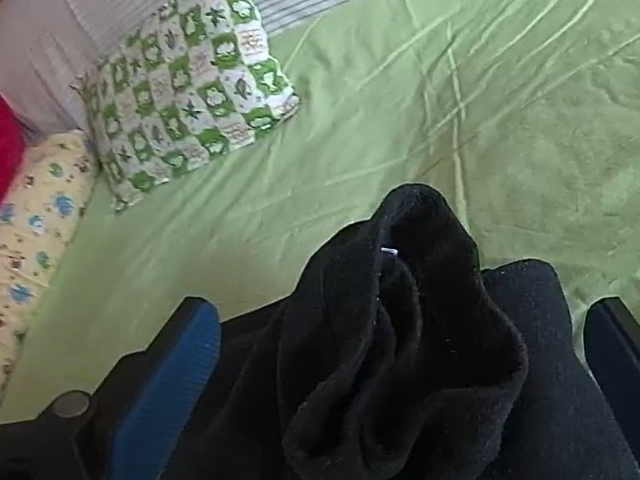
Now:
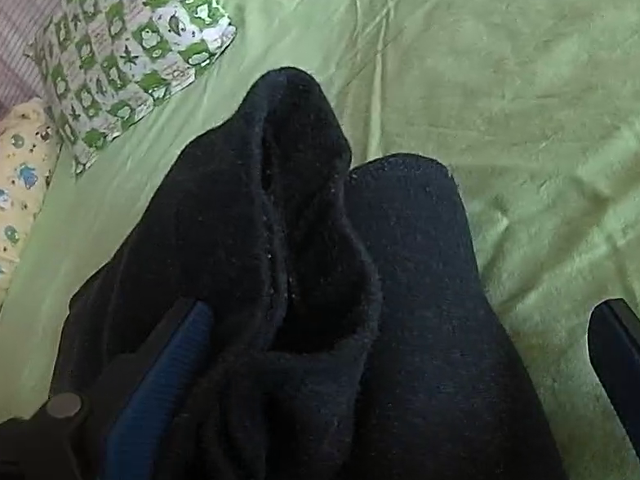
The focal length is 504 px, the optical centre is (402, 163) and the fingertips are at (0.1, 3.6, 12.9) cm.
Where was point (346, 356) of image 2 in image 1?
[504, 390]
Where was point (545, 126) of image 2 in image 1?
[611, 239]
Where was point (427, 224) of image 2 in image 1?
[551, 307]
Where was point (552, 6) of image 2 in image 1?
[611, 137]
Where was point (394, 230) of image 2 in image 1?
[534, 311]
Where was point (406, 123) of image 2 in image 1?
[492, 221]
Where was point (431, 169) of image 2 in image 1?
[547, 270]
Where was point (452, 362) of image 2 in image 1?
[573, 394]
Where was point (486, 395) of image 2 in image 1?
[592, 414]
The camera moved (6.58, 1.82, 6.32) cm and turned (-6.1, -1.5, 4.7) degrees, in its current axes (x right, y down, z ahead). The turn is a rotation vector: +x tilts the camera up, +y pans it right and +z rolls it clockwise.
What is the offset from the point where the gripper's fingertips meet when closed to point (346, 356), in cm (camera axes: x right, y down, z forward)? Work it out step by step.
Same point in image 1: (504, 390)
Lens distortion: too large to triangulate
Depth: about 10.4 cm
Right of the camera: about -1.2 cm
Down from the camera: about 4.2 cm
Offset = (right, down, depth) - fingertips = (-1.2, 4.2, 10.4) - (0.1, 3.6, 12.9) = (-1.3, 0.6, -2.5) cm
If I closed now, would that point be between the fingertips? maybe
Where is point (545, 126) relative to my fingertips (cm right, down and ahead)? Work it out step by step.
Same point in image 1: (611, 239)
Lens distortion: too large to triangulate
Depth: about 19.0 cm
Right of the camera: about 5.6 cm
Down from the camera: about -1.4 cm
Offset = (right, down, depth) - fingertips = (5.6, -1.4, 19.0) - (0.1, 3.6, 12.9) = (5.5, -5.0, 6.1) cm
If I closed now, would that point be between the fingertips? no
